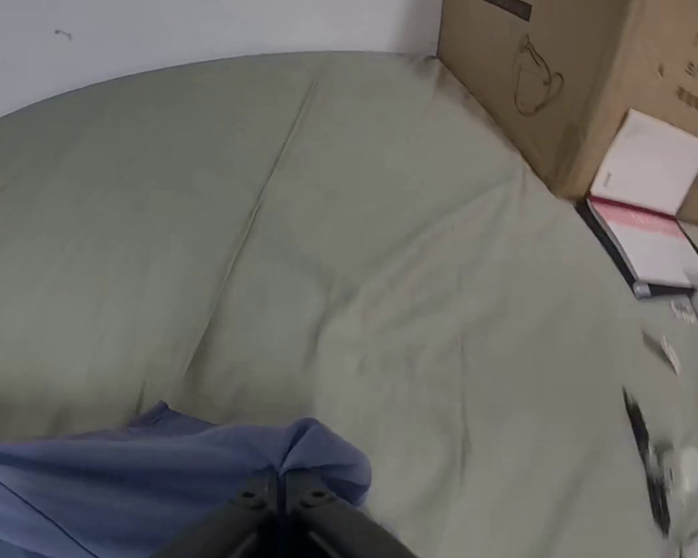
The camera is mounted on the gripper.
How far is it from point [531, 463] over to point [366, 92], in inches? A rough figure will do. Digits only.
25
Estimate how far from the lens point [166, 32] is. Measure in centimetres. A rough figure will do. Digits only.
72
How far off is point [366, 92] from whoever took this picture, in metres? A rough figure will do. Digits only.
0.64
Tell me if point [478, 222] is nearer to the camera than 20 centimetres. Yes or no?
no
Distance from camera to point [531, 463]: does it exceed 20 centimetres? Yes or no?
yes
